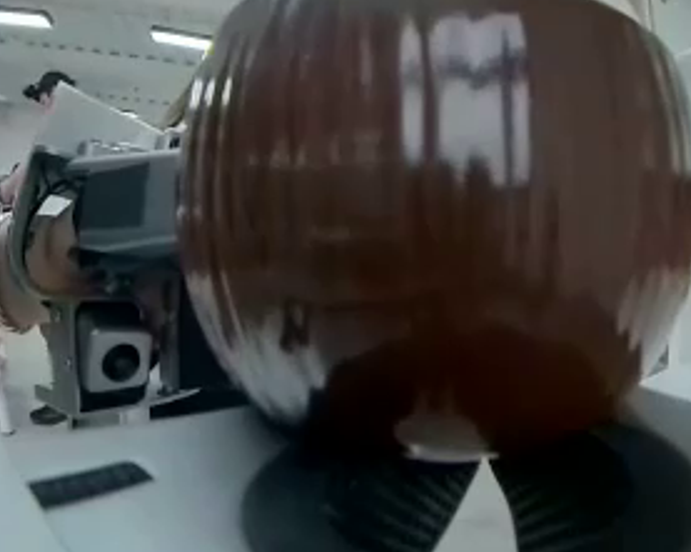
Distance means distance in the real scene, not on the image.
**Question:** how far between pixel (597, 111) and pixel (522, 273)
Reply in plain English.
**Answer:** The segment joining pixel (597, 111) and pixel (522, 273) has a length of 2.7 cm.

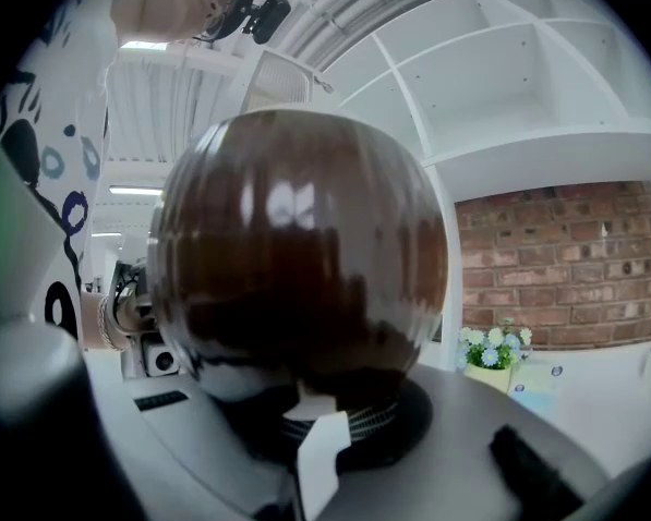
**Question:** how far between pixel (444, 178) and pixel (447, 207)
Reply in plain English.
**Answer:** The segment joining pixel (444, 178) and pixel (447, 207) has a length of 7.0 cm.

